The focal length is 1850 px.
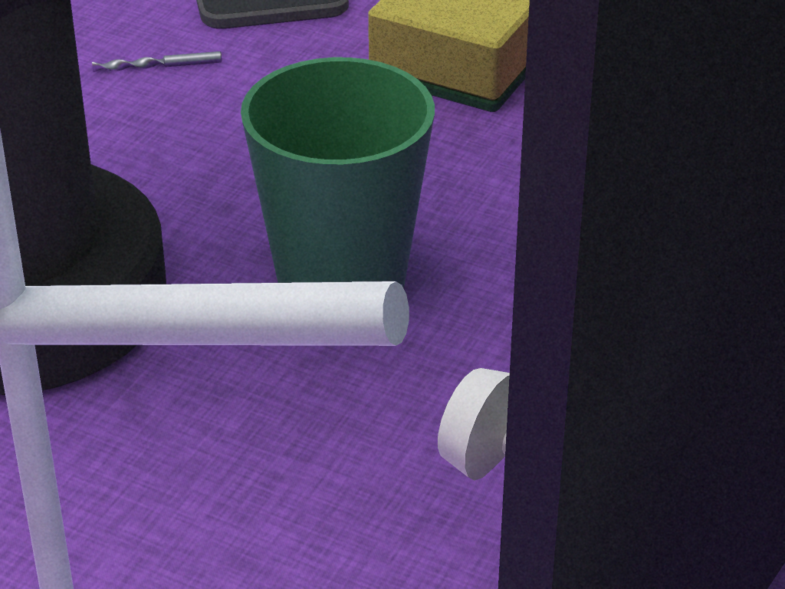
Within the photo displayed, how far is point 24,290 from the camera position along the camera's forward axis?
414 millimetres

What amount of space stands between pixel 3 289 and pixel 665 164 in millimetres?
147

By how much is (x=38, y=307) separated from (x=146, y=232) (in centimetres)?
32.5

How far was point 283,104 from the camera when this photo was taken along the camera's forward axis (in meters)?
0.738

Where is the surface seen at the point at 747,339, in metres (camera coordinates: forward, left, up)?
(0.494, -0.095, -0.012)

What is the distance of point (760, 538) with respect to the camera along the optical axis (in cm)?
59.3

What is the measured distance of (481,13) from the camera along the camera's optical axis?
2.820ft

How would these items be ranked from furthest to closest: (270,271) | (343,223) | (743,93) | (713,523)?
(270,271) → (343,223) → (713,523) → (743,93)

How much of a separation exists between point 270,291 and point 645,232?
0.263 feet

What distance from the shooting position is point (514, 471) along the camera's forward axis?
41.1 cm

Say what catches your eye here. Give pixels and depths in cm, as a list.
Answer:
- cup [339, 197]: 69.5 cm

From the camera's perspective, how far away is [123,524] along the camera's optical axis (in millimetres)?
657

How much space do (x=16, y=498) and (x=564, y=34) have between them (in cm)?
38.9

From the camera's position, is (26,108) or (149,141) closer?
(26,108)

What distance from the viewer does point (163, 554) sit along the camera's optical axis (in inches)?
25.44

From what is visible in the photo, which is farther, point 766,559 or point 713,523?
point 766,559

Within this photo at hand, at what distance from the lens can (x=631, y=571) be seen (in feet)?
1.567

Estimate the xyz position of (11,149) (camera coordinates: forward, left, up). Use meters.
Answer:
(0.667, 0.137, 0.052)
